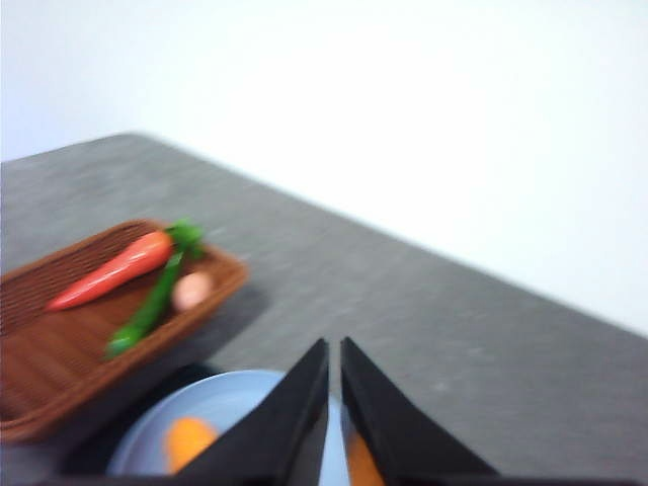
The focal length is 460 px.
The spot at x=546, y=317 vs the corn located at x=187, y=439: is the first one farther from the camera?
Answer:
Yes.
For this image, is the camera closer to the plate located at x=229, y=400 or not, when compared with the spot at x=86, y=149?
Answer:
Yes.
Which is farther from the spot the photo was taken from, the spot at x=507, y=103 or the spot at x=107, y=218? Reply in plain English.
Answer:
The spot at x=107, y=218 is more distant.
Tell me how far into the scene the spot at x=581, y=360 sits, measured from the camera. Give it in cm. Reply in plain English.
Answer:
It's 57.8cm away.
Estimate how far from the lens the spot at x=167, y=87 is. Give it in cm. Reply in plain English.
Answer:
About 91.5cm from the camera.
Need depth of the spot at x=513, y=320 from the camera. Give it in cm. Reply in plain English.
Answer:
About 63.0cm.
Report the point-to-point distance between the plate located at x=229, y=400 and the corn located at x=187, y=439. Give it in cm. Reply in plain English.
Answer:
Around 7.7cm.
